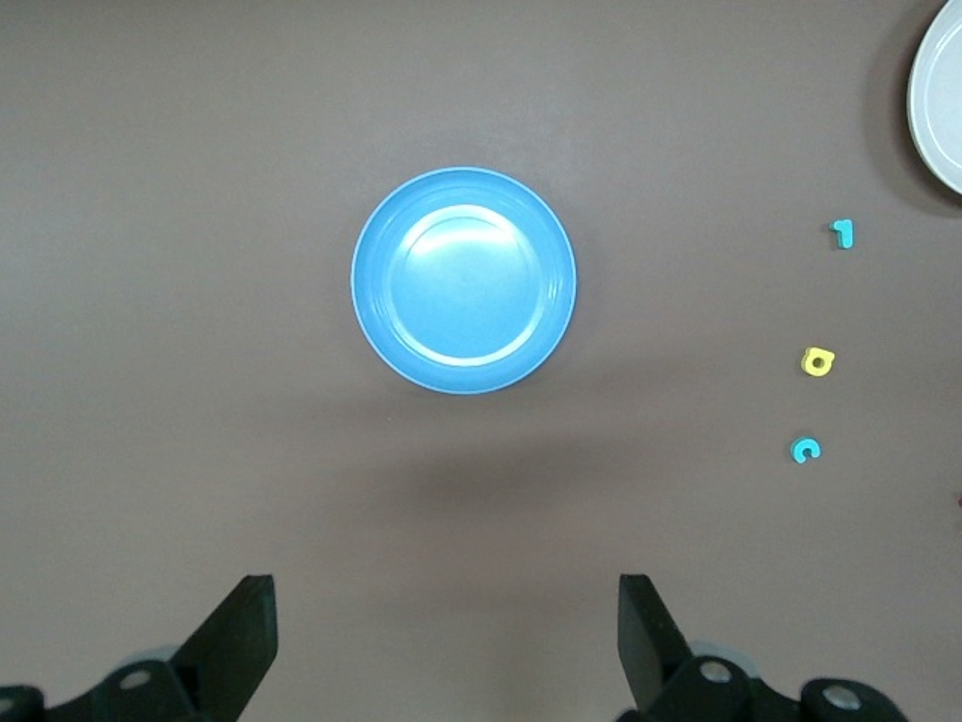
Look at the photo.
Robot, how far forward along the tool axis is the blue plate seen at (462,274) from your fingertips?
=> Approximately 37.6 centimetres
In the tool frame, what's the up-or-down component of the offset to the blue plate from the tool axis?
=> Up: 11.4 centimetres
